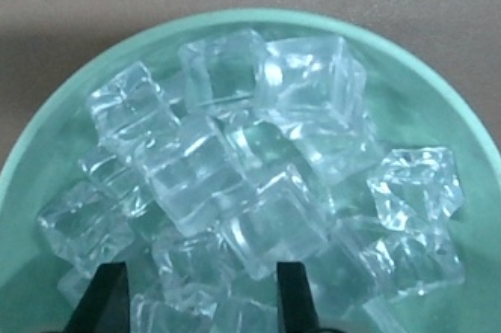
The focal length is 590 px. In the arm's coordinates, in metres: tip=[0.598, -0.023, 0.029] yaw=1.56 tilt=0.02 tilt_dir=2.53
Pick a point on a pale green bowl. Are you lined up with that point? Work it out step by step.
Pale green bowl: pixel (488, 172)
Going straight down, the gripper lands at: (202, 269)
Gap right in the image ≈ 0.073 m
Gap up in the image ≈ 0.038 m
Image right, in the arm's axes = (cos(yaw), sin(yaw)) = (cos(1.56), sin(1.56)) = (0.011, 1.000)
Image up, in the arm's axes = (-sin(yaw), cos(yaw)) = (-1.000, 0.011)
Move = gap right * image right + gap up * image up = 0.073 * (0.011, 1.000) + 0.038 * (-1.000, 0.011) = (-0.037, 0.073) m
Target = tip + move = (0.598, -0.023) + (-0.037, 0.073) = (0.561, 0.050) m
Length of the move = sqrt((-0.037)^2 + 0.073^2) = 0.082 m
Lined up (within 0.02 m)? 0.082 >= 0.02, so no
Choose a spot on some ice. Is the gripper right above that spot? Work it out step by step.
Ice: pixel (264, 199)
Going straight down, the gripper lands at: (202, 269)
Gap right in the image ≈ 0.020 m
Gap up in the image ≈ 0.021 m
Image right, in the arm's axes = (cos(yaw), sin(yaw)) = (cos(1.56), sin(1.56)) = (0.011, 1.000)
Image up, in the arm's axes = (-sin(yaw), cos(yaw)) = (-1.000, 0.011)
Move = gap right * image right + gap up * image up = 0.020 * (0.011, 1.000) + 0.021 * (-1.000, 0.011) = (-0.021, 0.020) m
Target = tip + move = (0.598, -0.023) + (-0.021, 0.020) = (0.577, -0.003) m
Length of the move = sqrt((-0.021)^2 + 0.020^2) = 0.029 m
Lined up (within 0.02 m)? 0.029 >= 0.02, so no
